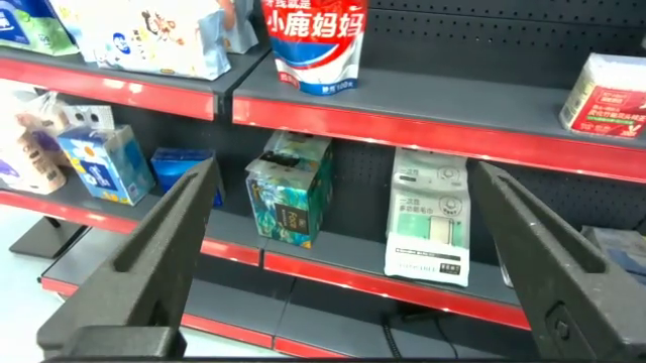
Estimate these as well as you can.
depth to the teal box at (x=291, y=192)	25.5 inches
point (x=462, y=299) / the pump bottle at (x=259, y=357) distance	Not in the image
